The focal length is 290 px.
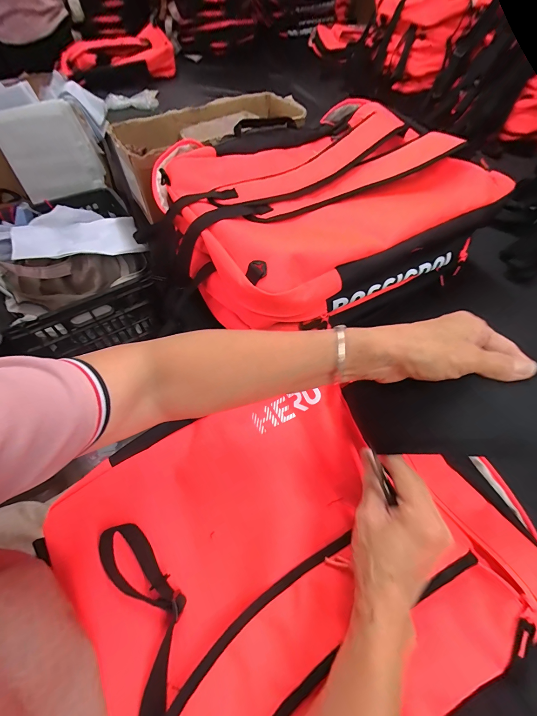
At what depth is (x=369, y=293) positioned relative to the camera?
44.6cm

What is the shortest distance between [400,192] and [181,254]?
366 millimetres

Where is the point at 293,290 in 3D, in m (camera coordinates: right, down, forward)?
(0.031, -0.082, 0.363)

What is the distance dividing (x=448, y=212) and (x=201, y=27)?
5.683ft

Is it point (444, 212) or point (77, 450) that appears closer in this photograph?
point (77, 450)

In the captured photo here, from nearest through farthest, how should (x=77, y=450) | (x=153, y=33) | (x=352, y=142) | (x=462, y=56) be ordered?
(x=77, y=450) → (x=352, y=142) → (x=462, y=56) → (x=153, y=33)

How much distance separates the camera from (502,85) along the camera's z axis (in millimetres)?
825

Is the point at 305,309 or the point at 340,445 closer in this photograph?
the point at 340,445

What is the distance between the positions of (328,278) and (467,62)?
1.05 meters

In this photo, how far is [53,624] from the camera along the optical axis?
0.20m

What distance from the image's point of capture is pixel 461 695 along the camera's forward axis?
24.7cm

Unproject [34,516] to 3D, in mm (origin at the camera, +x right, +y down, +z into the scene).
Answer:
(-321, 218, 373)

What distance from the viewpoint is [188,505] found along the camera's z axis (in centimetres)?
34.0

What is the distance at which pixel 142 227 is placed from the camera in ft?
2.11

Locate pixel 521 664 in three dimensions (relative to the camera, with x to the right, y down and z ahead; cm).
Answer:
(21.8, 26.6, 25.0)

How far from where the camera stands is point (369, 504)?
254 millimetres

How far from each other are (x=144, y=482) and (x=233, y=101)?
2.883ft

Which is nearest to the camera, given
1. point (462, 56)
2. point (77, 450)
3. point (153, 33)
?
point (77, 450)

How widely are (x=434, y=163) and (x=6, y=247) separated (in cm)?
86.5

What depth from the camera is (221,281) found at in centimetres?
45.7

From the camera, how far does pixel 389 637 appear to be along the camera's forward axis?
213 mm

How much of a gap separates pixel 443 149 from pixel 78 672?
769 millimetres
